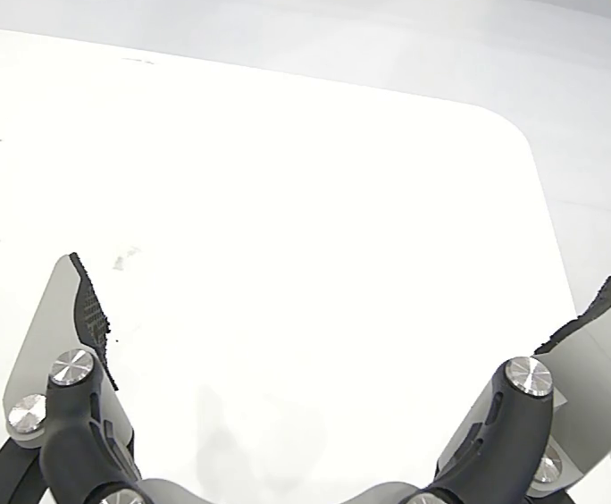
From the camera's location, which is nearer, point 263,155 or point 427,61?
point 263,155

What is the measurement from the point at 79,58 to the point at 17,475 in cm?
41.8

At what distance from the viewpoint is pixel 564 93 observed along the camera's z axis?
1688 millimetres

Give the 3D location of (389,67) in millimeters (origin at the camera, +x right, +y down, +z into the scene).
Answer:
(298, -689, 1597)

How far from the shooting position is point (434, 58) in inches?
66.17

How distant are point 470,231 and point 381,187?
75mm

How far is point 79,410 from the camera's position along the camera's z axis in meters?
0.075

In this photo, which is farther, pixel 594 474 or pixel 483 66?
pixel 483 66

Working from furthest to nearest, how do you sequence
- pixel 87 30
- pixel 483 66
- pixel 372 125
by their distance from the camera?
pixel 483 66 > pixel 87 30 > pixel 372 125

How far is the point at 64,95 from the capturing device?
36.0 centimetres

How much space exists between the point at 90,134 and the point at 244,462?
27.4cm

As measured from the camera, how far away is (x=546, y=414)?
0.244ft

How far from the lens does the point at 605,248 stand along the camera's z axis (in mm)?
1266

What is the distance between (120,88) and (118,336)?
9.37 inches

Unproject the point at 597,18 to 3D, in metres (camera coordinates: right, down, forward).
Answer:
(1.518, -1.213, 2.129)

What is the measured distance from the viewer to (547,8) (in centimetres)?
210.0

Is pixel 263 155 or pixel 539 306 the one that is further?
pixel 263 155

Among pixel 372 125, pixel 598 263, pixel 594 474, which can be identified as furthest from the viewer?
pixel 598 263

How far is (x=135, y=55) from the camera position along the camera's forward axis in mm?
400

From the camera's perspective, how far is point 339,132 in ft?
1.205

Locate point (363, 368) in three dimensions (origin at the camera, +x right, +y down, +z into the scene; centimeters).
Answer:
(3.0, 7.1, 25.4)

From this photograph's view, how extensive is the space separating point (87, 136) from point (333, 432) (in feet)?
0.946

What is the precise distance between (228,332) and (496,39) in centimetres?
205.9
